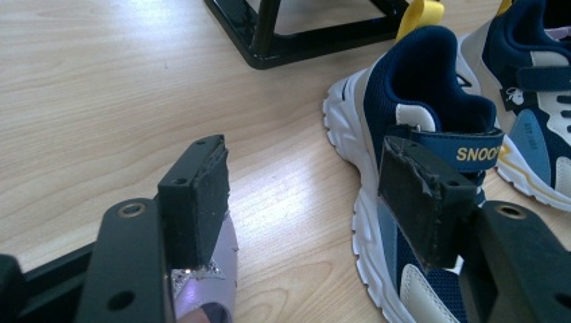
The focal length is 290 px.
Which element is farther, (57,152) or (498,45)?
(498,45)

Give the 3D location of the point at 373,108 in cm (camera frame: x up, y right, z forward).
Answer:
(3.6, 6.0, 19.9)

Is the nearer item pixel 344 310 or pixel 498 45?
pixel 344 310

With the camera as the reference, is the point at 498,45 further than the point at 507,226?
Yes

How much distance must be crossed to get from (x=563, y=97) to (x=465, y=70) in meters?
0.087

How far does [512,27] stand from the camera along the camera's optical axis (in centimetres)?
27.3

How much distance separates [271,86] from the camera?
27.5 centimetres

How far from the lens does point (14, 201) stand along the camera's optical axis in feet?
0.574

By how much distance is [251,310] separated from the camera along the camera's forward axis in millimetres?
176

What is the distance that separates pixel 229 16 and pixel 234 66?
60 mm

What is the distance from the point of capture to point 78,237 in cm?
17.4

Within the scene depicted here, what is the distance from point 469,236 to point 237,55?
0.857 ft

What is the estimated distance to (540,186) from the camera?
26.5 cm

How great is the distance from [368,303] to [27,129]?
0.854ft

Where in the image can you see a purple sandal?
[214,268]

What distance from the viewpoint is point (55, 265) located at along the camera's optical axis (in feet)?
0.212

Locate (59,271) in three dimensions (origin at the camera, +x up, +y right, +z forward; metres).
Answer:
(-0.024, -0.050, 0.065)

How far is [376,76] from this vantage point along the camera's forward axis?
0.202 meters
